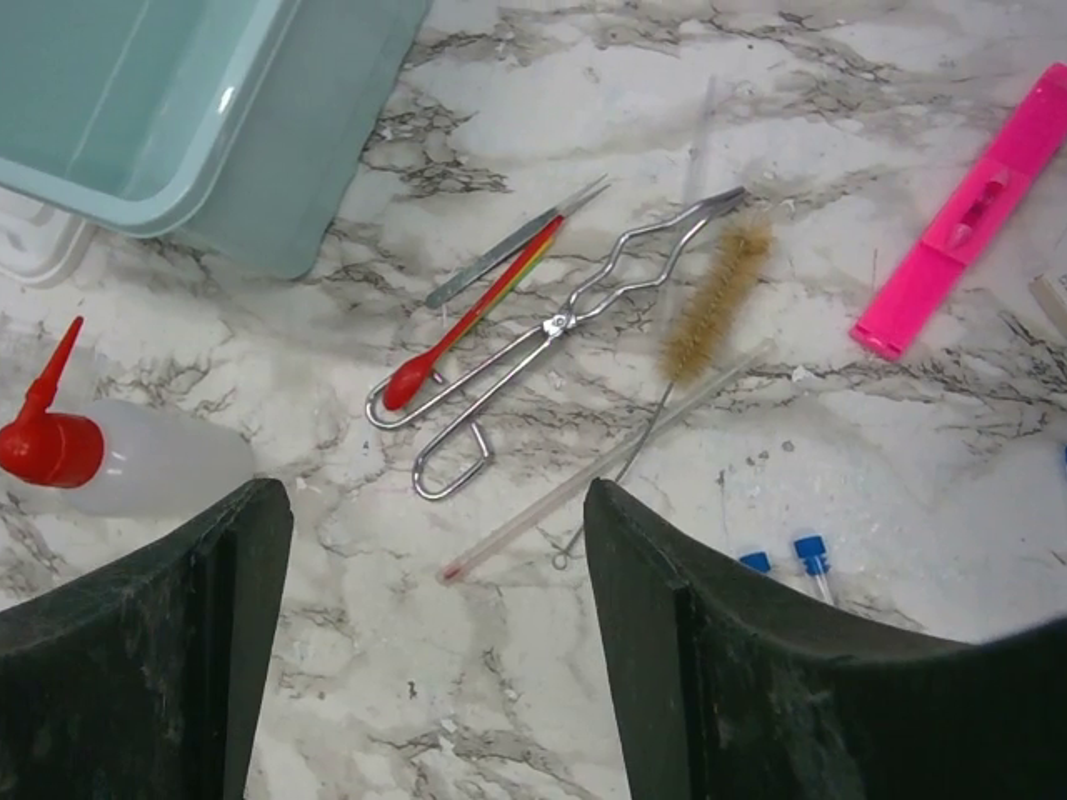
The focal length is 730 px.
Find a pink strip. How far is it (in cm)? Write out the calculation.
Location: (1041, 124)
Endpoints: (954, 191), (999, 225)
Size in pixels = √((999 − 954)² + (225 − 191)²) = 56 px
True size ≈ 2.6 cm
Depth = focal length × true size ÷ size in pixels = 730 × 2.6 ÷ 56 = 33.9 cm
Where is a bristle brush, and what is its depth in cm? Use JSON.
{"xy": [747, 240], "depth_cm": 37.7}
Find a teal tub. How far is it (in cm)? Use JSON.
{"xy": [172, 115], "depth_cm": 49.9}
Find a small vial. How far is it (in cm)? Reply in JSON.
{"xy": [811, 550], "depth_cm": 33.5}
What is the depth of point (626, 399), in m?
0.382
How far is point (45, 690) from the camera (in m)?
0.063
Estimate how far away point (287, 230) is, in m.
0.400
